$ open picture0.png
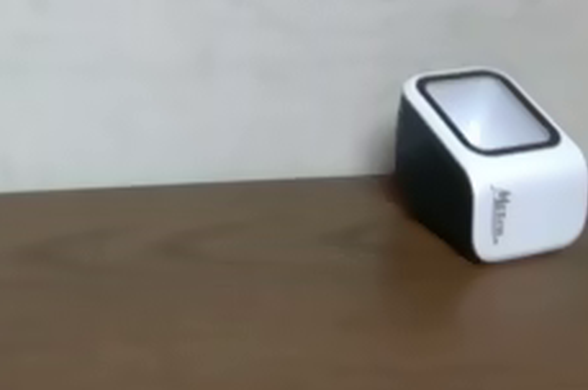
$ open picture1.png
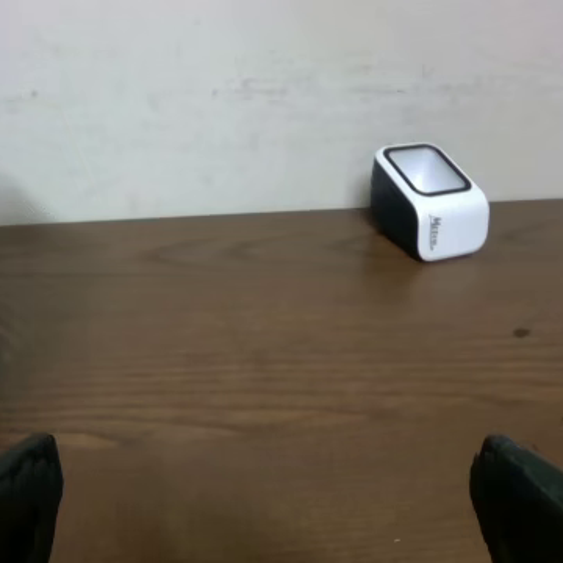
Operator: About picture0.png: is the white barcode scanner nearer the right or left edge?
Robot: Right
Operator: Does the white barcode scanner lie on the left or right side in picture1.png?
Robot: Right
